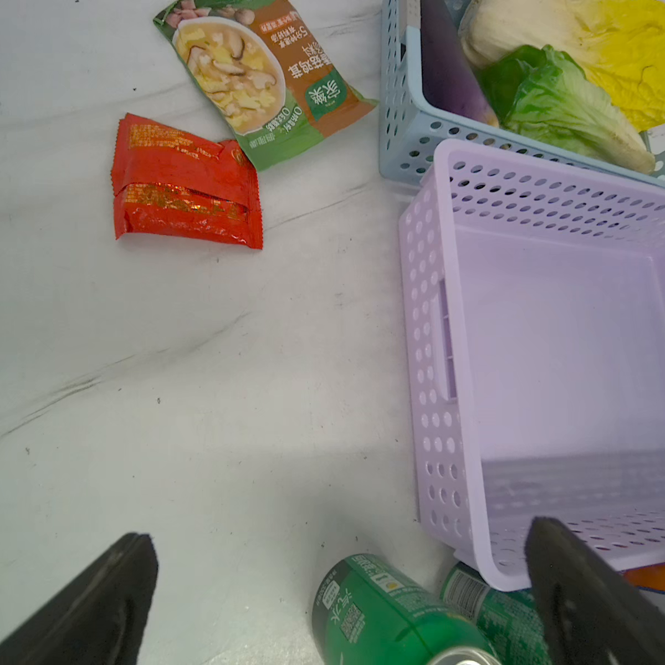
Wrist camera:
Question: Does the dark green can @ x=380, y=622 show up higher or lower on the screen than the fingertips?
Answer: lower

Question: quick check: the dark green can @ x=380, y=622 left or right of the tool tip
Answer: right

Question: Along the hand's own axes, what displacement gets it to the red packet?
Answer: 8.7 centimetres to the left / 6.0 centimetres up / 20.4 centimetres forward

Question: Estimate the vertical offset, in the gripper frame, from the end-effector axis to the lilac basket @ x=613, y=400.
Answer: 12.3 centimetres down

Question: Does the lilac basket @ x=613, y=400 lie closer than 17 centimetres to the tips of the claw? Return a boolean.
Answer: false

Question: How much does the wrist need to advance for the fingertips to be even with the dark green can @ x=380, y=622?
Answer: 3.7 centimetres

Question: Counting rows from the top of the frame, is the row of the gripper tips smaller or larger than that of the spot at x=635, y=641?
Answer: smaller

